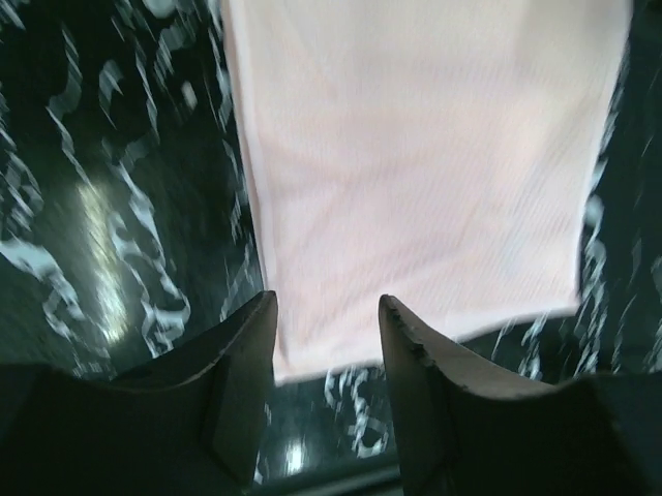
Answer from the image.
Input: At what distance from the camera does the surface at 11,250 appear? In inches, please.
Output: 8.2 inches
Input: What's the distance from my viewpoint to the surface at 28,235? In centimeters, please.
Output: 20.9 centimeters
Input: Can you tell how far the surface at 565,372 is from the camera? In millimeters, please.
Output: 355 millimeters
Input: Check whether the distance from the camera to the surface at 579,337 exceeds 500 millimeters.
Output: No
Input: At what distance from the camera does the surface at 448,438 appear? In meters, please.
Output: 0.067 meters
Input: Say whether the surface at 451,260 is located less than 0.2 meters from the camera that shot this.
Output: No
